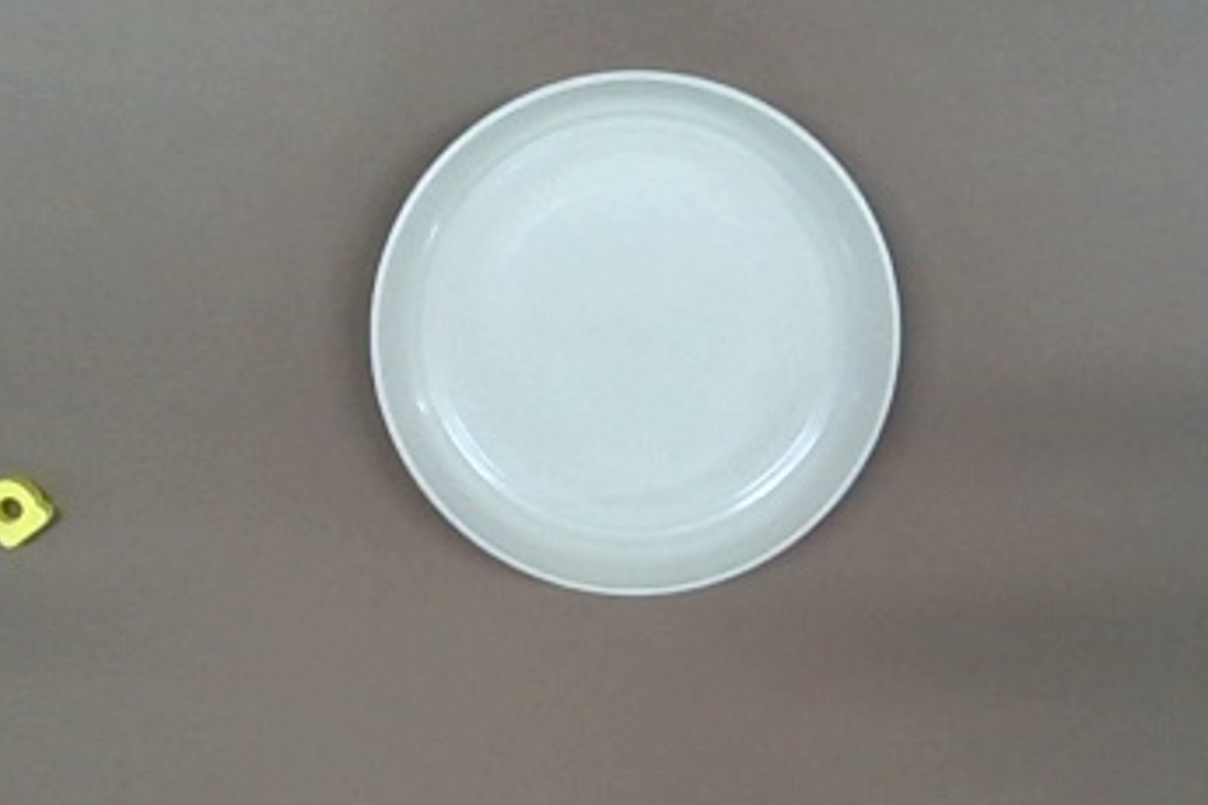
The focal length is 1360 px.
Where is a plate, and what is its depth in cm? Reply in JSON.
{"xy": [632, 299], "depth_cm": 52.2}
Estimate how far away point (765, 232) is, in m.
0.513
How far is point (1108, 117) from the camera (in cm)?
50.9
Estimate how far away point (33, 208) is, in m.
0.517
